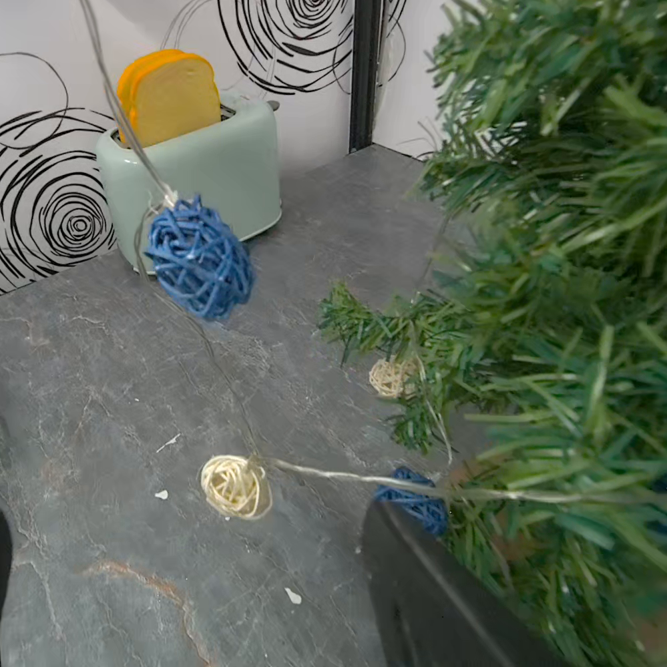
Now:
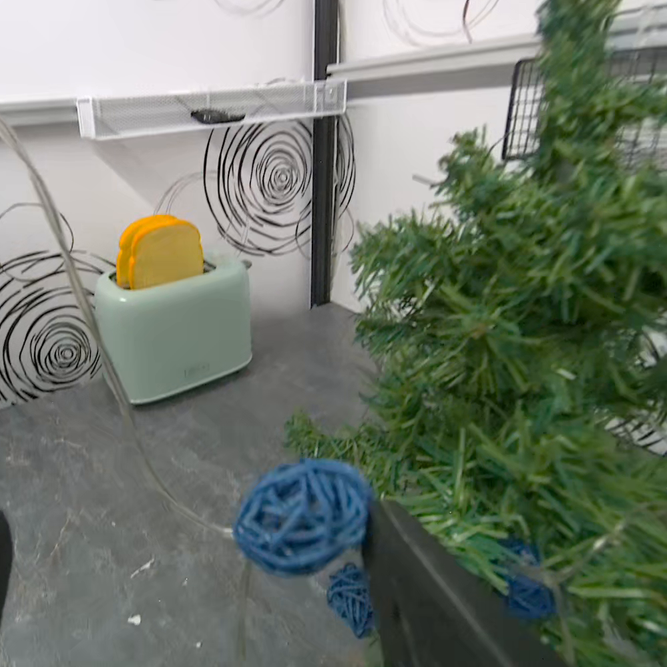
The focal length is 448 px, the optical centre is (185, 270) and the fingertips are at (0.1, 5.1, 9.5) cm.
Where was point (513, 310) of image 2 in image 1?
out of view
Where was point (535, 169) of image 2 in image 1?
out of view
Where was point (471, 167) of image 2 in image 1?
out of view
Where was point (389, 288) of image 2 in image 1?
[502, 103]
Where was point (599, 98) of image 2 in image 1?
out of view
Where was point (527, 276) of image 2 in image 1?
out of view
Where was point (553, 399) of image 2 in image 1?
out of view
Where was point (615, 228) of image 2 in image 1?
out of view
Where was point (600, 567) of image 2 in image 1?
out of view
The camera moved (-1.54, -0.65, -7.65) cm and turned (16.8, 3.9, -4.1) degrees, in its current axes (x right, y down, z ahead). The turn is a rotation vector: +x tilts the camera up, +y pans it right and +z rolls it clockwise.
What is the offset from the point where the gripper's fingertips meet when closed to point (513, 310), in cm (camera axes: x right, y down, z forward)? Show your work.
Match in image 1: out of view, so can't triangulate
Estimated depth ≈ 18.1 cm
Right of the camera = (x - centre x) · depth / focal length = (513 - 185) · 18.1 / 448 = 13.3 cm
Down from the camera = (y - centre y) · depth / focal length = (310 - 270) · 18.1 / 448 = 1.6 cm
Offset = (right, down, depth) - fingertips = (13.3, 1.6, 18.1) - (0.1, 5.1, 9.5) = (13.2, -3.5, 8.6) cm
Between the fingers? no
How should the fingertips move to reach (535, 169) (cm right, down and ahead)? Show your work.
Match in image 1: out of view, so can't triangulate
Estimated depth ≈ 20.7 cm
Right of the camera ≈ 16.2 cm
Down from the camera ≈ -4.3 cm
Offset = (right, down, depth) - fingertips = (16.2, -4.3, 20.7) - (0.1, 5.1, 9.5) = (16.1, -9.4, 11.2) cm
Between the fingers? no
